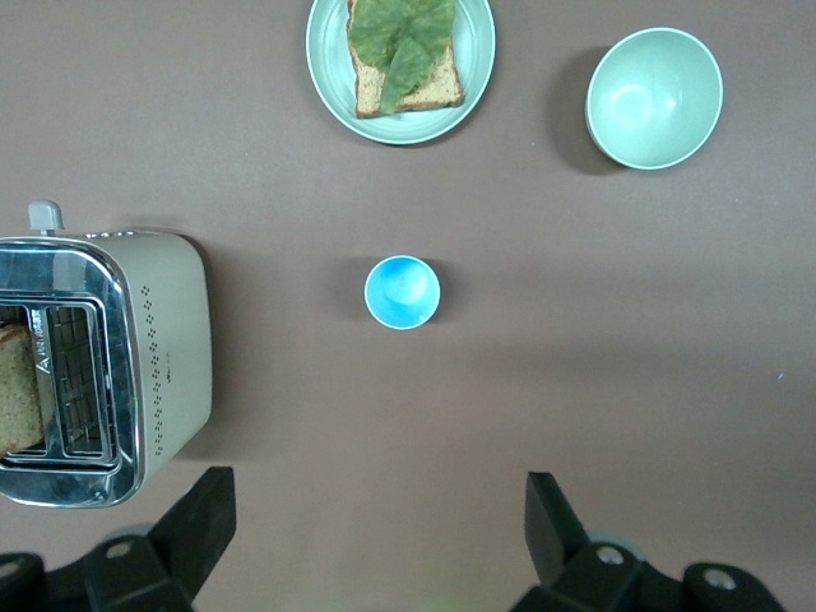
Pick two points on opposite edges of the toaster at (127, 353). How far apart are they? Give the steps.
Physical size ≈ 17.5 cm
Opposite edges: (35, 353), (211, 353)
Size in the image = 211 - 35 = 176 px
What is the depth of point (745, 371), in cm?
60.1
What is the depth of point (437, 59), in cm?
51.0
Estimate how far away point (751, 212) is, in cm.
56.4
